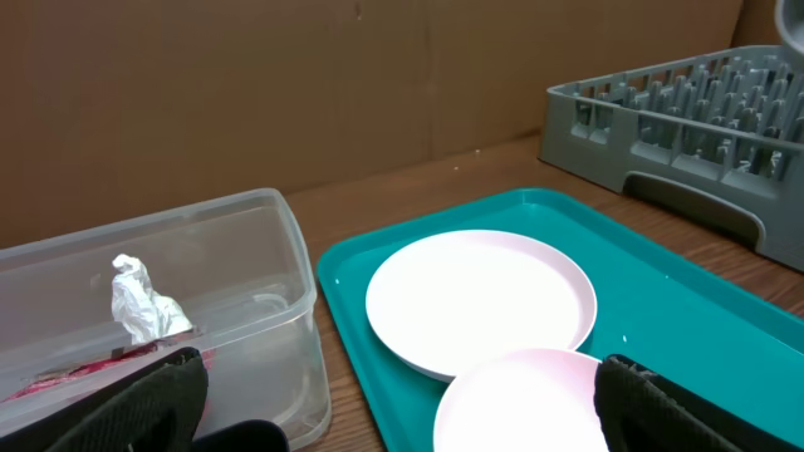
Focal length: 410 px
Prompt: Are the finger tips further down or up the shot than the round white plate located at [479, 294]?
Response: down

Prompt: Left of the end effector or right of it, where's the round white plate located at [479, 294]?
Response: right

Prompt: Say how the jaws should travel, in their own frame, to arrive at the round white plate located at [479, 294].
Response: 6.7 cm to the right / 14.0 cm down / 22.7 cm forward

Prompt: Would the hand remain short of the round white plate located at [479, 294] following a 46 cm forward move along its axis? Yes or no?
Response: no

